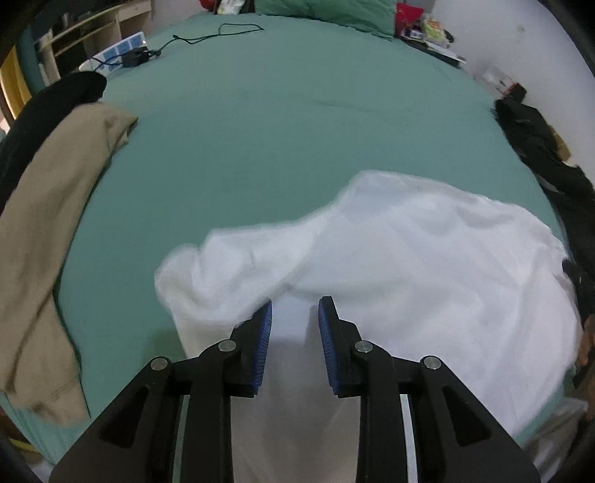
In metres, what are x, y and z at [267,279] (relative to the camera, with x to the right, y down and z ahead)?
(-0.016, 0.022, 0.132)

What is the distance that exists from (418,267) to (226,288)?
130mm

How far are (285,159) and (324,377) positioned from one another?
0.172 meters

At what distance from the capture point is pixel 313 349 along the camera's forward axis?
0.407 feet

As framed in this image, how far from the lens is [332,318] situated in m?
0.098

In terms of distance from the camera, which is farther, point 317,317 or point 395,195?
point 395,195

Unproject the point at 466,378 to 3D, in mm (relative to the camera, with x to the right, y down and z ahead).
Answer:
(133, 106, 116)

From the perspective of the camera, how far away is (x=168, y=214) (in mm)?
157

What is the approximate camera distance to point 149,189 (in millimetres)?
165

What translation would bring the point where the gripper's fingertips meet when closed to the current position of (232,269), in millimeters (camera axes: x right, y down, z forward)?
(-37, -18, 1)

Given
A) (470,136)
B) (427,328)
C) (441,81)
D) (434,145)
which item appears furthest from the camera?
(441,81)

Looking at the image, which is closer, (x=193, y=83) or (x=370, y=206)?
(x=370, y=206)

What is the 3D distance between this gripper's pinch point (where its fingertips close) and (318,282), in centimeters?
1.9

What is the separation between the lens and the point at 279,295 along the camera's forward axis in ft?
0.436

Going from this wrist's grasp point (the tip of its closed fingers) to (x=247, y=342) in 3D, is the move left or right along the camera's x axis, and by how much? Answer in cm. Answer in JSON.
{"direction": "left", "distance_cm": 1.9}

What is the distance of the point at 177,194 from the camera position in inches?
6.52

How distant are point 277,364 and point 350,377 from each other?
0.217ft

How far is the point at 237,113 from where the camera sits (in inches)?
8.67

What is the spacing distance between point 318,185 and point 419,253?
0.320ft

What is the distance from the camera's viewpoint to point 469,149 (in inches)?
10.65

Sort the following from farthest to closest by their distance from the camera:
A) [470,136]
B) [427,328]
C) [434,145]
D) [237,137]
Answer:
[470,136]
[434,145]
[237,137]
[427,328]

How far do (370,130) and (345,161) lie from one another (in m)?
0.074

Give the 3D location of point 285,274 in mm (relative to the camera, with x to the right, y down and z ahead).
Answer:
(-6, 19, 134)

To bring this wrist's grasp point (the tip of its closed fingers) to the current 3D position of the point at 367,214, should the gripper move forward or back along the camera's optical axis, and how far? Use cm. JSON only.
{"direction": "forward", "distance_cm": 3.3}

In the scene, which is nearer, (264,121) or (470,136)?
(264,121)

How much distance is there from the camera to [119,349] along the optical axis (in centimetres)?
10.8
